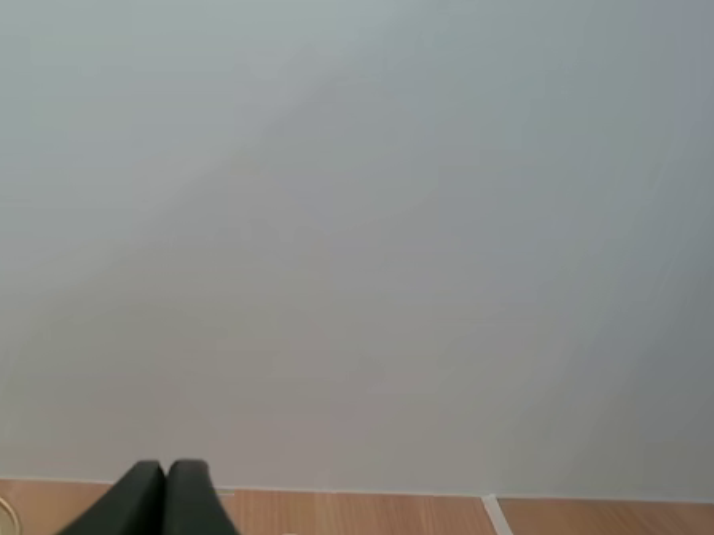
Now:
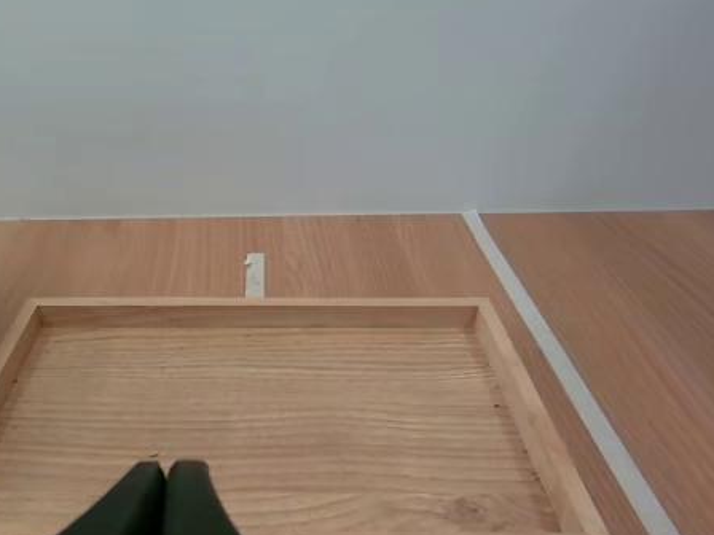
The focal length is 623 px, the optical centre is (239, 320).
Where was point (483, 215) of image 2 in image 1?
[501, 500]
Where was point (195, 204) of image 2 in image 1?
[235, 478]
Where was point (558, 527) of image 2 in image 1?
out of view
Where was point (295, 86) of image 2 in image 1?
[327, 386]
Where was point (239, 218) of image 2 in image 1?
[275, 493]
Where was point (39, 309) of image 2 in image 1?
out of view
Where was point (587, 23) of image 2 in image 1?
[577, 347]
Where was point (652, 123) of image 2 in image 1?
[648, 427]
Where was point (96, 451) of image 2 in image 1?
out of view
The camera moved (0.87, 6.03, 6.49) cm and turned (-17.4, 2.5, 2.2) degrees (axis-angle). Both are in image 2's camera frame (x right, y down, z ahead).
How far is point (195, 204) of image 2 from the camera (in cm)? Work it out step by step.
Same point in image 1: (235, 478)
Lens distortion: small
With the camera's turn undone = (235, 478) rotated by (17.4, -2.5, -2.2) degrees = (210, 286)
Parallax in y = 286 - 204 = 82 px
Pixels from centre = 286 - 320 = -34 px
Depth = (focal length * move down - pixels from centre * move ahead) / parallax = (623 * 6.03 - (-34) * 6.49) / 82 = (3756.69 - (-220.66)) / 82 = 3977.35 / 82 = 48.5 cm
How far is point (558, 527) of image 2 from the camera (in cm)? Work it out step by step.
Same point in image 1: out of view, so can't triangulate
Estimated depth: about 23.9 cm
